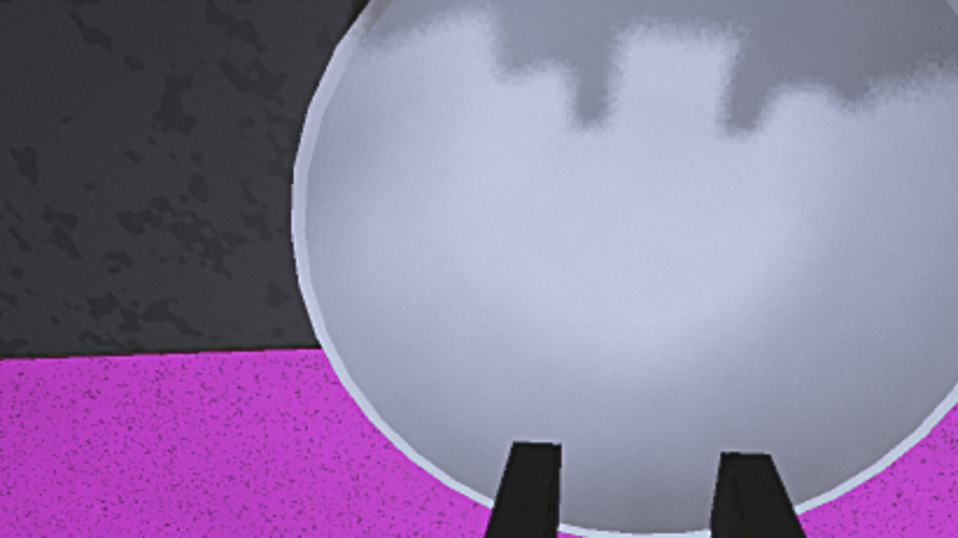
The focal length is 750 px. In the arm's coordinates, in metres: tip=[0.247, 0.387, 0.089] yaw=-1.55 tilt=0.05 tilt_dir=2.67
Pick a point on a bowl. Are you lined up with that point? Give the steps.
Bowl: pixel (663, 213)
Spot straight below the gripper: (632, 248)
Gap right in the picture ≈ 0.007 m
Gap up in the picture ≈ 0.011 m
Picture right, in the arm's axes = (cos(yaw), sin(yaw)) = (cos(-1.55), sin(-1.55)) = (0.021, -1.000)
Picture up, in the arm's axes = (-sin(yaw), cos(yaw)) = (1.000, 0.021)
Move = gap right × picture right + gap up × picture up = 0.007 × (0.021, -1.000) + 0.011 × (1.000, 0.021) = (0.011, -0.007) m
Target = tip + move = (0.247, 0.387) + (0.011, -0.007) = (0.258, 0.380) m
Length of the move = √(0.011² + (-0.007)²) = 0.013 m
Lined up (within 0.02 m)? 0.013 < 0.02, so yes
